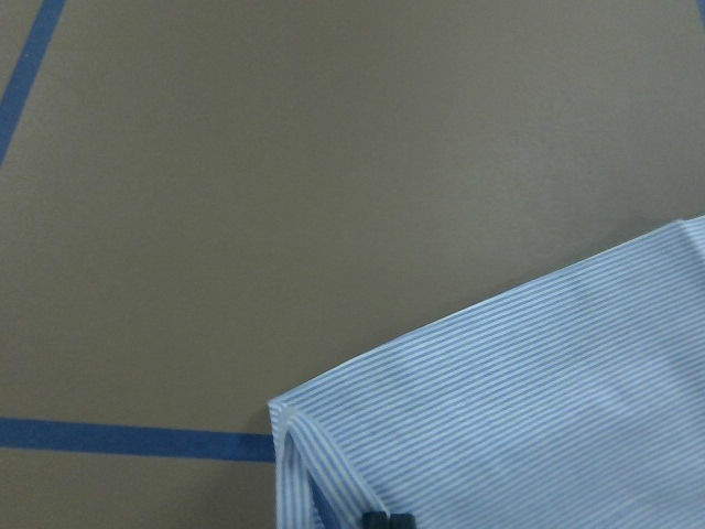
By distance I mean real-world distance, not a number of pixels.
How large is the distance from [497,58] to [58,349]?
0.27m

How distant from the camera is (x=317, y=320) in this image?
0.21 meters

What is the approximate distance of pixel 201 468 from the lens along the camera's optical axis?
7.27 inches

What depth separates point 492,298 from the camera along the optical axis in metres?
0.23

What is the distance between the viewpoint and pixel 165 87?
0.24 meters

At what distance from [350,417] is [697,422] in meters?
0.15

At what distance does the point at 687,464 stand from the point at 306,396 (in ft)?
0.53

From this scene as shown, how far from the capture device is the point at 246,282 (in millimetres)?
215

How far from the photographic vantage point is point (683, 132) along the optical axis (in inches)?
11.82

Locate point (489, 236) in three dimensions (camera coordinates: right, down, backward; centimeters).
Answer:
(6.6, -1.5, -24.7)

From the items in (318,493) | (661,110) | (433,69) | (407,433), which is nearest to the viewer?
(318,493)

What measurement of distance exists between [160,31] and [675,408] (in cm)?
29.8

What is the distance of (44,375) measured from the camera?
0.19 m

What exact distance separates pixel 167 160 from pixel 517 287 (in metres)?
0.17

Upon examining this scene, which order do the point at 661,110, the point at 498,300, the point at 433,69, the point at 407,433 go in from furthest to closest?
1. the point at 661,110
2. the point at 433,69
3. the point at 498,300
4. the point at 407,433

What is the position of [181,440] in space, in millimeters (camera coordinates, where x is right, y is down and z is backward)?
(-63, 63, -187)

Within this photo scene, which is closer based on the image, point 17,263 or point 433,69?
point 17,263

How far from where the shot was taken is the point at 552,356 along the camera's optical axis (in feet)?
0.73

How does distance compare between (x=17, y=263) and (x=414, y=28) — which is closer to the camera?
(x=17, y=263)

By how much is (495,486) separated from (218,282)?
0.445 feet

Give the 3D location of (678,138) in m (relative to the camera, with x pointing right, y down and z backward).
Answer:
(0.189, -0.075, -0.298)

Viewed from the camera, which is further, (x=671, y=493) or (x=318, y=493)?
(x=671, y=493)

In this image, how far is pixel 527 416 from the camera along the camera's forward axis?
0.21 meters
